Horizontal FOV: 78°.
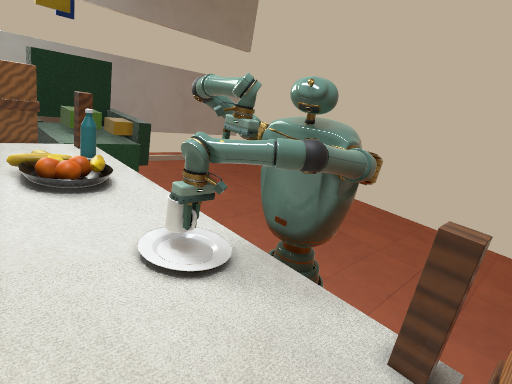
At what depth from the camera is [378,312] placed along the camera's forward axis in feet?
7.272

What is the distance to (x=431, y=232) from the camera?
4079mm

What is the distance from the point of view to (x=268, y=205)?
131.2 cm

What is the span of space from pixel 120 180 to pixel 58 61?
2212 mm

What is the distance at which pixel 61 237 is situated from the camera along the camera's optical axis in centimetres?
86.4

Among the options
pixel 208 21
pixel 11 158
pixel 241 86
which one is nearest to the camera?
pixel 241 86

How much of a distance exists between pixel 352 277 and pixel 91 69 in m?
3.070

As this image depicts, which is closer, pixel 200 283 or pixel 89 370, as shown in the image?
pixel 89 370

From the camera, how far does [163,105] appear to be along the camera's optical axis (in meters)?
4.686

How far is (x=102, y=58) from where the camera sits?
3.916 meters

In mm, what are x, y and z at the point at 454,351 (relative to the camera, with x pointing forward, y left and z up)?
(1968, -1225, -984)

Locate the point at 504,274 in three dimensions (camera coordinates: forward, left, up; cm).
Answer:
(322.3, -251.2, -83.4)

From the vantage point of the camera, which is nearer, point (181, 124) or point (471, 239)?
point (471, 239)

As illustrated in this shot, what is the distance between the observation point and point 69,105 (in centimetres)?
304.8

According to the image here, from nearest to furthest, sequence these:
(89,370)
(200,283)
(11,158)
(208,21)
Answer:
(89,370)
(200,283)
(11,158)
(208,21)

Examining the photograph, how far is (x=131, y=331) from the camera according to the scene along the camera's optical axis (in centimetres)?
59.7

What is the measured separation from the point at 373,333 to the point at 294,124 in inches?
28.93

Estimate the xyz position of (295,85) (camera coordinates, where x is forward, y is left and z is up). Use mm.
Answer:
(1101, -136, 368)

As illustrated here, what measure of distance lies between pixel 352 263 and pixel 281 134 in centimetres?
200.1

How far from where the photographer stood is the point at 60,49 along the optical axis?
141.27 inches

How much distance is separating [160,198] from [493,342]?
2.353 metres

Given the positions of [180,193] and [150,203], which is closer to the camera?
[180,193]

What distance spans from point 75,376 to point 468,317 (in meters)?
2.704
